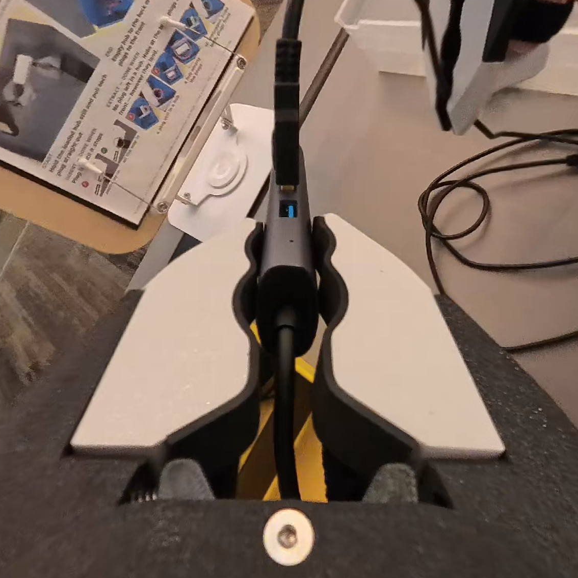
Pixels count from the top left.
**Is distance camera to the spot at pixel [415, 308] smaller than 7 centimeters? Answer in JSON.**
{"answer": false}

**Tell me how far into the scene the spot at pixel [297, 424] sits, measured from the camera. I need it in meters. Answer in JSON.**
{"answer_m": 0.441}

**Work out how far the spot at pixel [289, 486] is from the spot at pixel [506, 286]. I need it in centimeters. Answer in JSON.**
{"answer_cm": 35.5}

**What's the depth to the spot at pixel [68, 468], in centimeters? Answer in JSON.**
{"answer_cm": 6.3}

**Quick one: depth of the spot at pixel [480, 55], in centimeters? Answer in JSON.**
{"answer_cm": 22.9}

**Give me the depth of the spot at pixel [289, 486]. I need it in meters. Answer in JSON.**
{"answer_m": 0.097}

